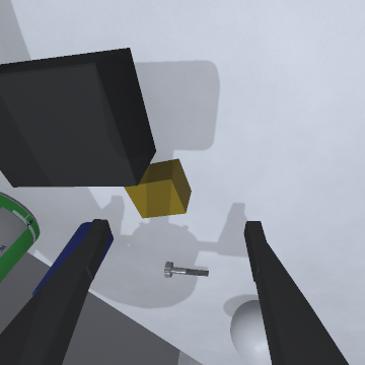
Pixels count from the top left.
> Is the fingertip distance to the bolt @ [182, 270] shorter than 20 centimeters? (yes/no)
Yes.
